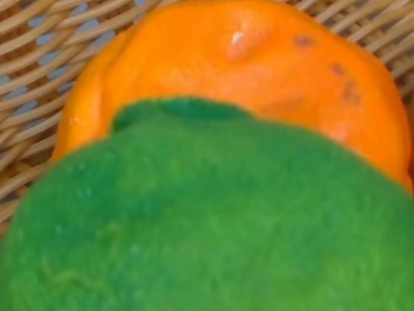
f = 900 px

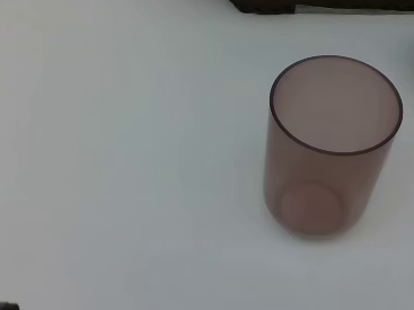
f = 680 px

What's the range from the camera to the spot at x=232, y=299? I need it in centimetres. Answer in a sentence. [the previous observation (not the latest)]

It's about 7.9 centimetres away.

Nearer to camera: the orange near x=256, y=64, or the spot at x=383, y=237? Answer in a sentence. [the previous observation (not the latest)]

The spot at x=383, y=237 is closer.

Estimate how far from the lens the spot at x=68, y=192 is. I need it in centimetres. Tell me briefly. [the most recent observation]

About 42.8 centimetres.

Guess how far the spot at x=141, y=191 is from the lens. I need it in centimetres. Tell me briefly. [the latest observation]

42.8 centimetres, roughly.

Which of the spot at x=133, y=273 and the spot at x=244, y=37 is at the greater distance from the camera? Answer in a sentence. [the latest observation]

It would be the spot at x=244, y=37.

